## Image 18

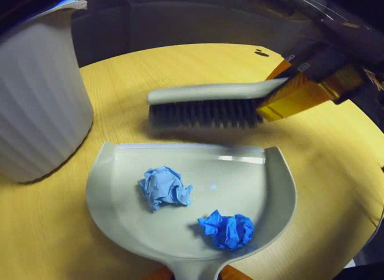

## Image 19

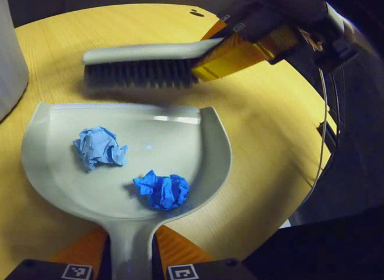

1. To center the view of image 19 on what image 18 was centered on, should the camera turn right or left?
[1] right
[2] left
2
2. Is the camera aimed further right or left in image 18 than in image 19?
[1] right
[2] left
2
